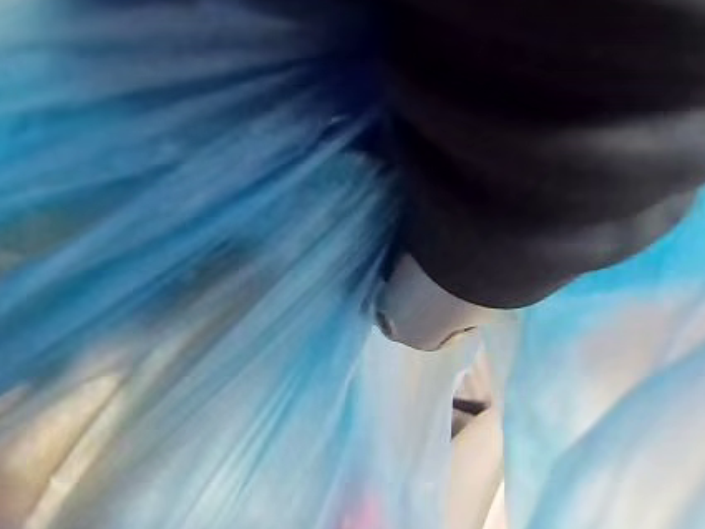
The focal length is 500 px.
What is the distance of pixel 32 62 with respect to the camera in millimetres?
77

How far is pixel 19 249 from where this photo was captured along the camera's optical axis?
87 mm

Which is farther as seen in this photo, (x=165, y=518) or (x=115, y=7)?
(x=165, y=518)

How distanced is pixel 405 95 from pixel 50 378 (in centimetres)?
8.3

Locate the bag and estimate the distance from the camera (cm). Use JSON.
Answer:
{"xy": [63, 262], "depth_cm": 9.0}

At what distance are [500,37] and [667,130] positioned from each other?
24 millimetres

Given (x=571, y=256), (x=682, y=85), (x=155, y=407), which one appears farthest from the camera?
(x=155, y=407)

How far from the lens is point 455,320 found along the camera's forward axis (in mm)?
90

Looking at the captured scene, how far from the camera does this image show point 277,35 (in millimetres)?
77

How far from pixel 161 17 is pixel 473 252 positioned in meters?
0.059

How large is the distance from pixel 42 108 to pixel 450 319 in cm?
7.6

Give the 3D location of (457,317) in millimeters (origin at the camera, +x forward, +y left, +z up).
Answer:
(88, -18, -9)

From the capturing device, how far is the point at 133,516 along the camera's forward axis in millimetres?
116

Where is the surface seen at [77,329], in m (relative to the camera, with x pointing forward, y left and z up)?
(0.095, 0.052, -0.012)

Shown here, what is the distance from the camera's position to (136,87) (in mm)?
81

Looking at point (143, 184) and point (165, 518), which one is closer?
point (143, 184)

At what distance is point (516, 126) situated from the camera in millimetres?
61

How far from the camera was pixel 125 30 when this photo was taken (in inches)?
3.02
